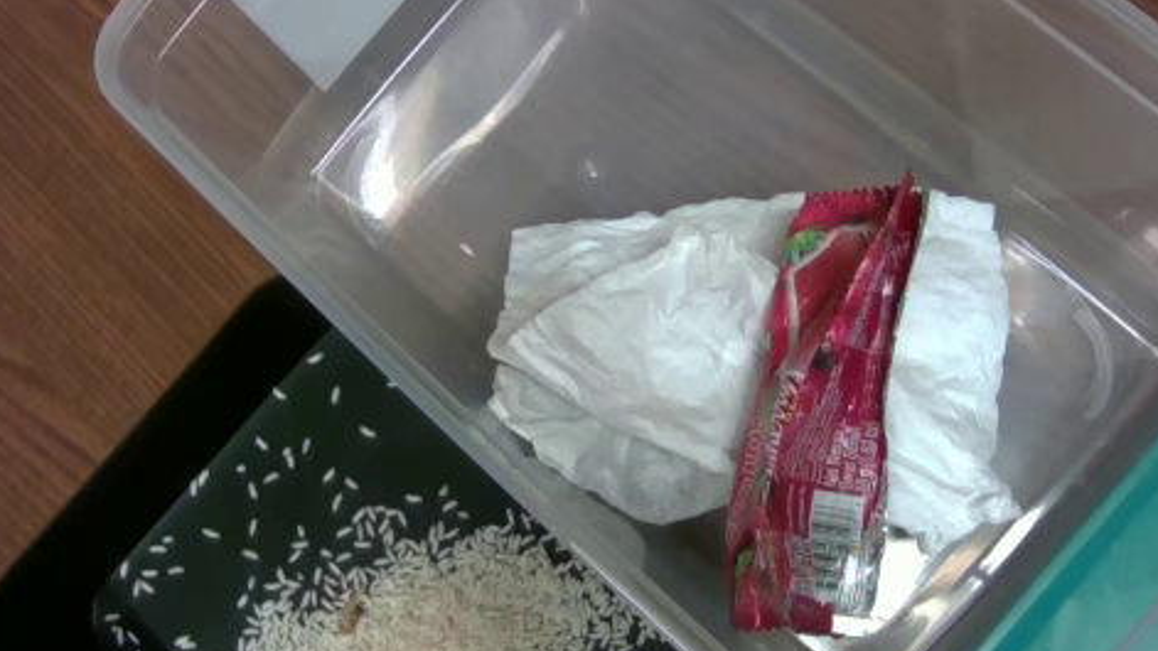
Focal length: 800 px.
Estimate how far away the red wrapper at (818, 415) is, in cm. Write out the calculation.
Physical span ≈ 12.5 cm
Edge pixels: (794, 628), (845, 193)
Span in pixels = √((845 - 794)² + (628 - 193)²) = 438 px
Depth = focal length · physical span / span in pixels = 800 · 12.5 / 438 = 22.8 cm
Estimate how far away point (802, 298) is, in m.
0.23
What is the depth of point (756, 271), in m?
0.24
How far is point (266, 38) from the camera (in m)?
0.26
